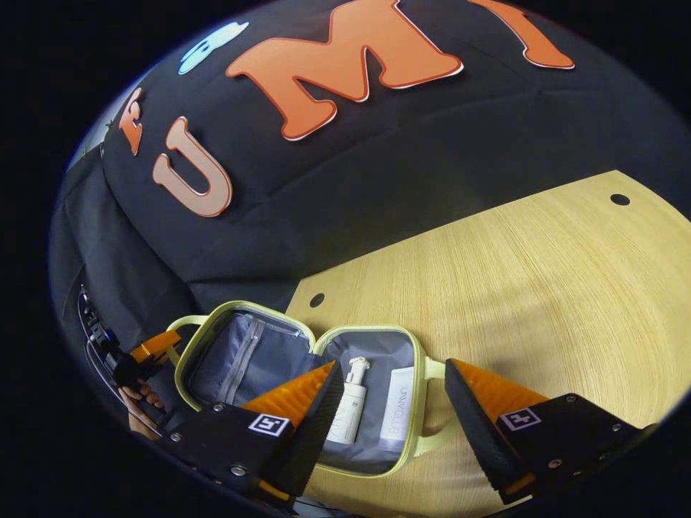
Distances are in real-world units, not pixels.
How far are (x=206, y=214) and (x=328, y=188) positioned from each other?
0.370 m

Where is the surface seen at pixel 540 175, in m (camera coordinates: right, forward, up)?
(0.432, 0.357, 0.230)

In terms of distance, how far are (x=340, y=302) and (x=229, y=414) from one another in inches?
19.86

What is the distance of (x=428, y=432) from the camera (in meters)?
0.210

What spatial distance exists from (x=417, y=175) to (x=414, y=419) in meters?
0.478

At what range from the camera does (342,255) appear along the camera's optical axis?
649 millimetres

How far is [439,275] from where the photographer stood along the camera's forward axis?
44.5 cm

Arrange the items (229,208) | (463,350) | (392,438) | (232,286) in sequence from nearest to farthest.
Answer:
(392,438)
(463,350)
(229,208)
(232,286)

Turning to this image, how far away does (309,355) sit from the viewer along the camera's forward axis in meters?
0.372

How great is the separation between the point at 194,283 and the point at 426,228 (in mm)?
831

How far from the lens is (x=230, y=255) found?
0.678 meters

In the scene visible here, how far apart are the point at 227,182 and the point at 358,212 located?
0.336 metres

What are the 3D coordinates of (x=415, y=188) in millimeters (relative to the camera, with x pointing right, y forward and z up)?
(144, 457, 173)

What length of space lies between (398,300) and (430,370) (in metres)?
0.216

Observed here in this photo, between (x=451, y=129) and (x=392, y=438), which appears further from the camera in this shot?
(x=451, y=129)

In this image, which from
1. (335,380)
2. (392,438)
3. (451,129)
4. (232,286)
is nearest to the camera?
(335,380)

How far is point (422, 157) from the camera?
395 millimetres

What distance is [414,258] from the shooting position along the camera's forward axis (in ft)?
1.748

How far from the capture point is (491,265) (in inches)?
14.91

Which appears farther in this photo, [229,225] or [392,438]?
[229,225]

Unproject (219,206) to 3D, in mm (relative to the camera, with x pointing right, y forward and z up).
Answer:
(-341, 536, 157)

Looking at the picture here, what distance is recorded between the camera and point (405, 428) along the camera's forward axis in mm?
213

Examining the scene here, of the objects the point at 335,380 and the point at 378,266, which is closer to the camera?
the point at 335,380
